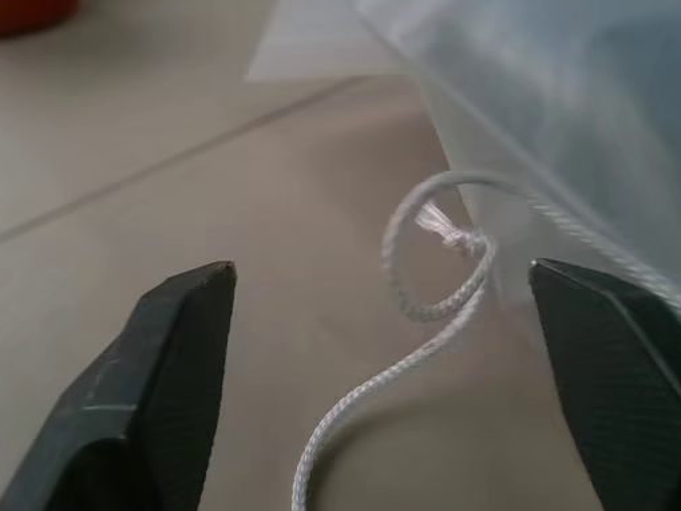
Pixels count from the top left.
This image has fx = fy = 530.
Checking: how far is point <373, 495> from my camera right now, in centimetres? It's 10.6 cm away.
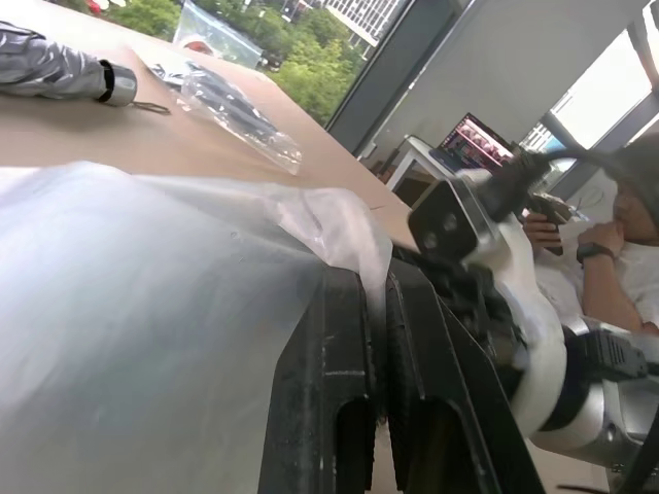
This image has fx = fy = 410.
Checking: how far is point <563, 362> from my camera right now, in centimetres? It's 14.8 cm away.
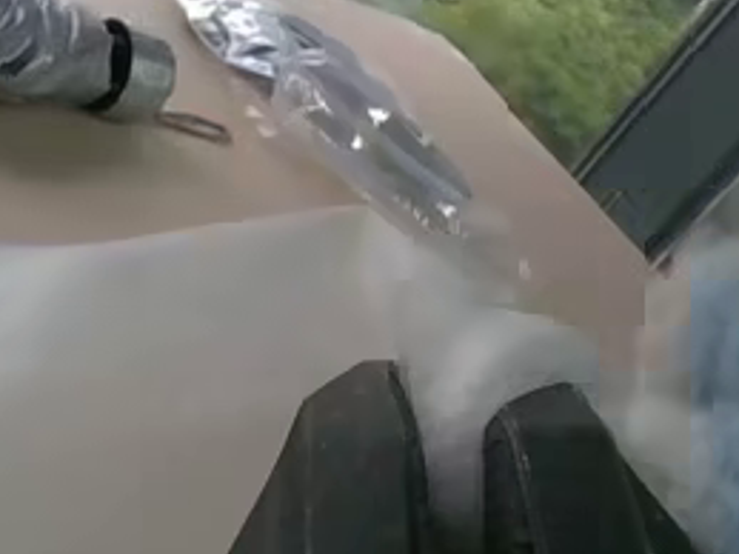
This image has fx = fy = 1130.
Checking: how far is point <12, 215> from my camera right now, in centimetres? It's 35.6 cm away.
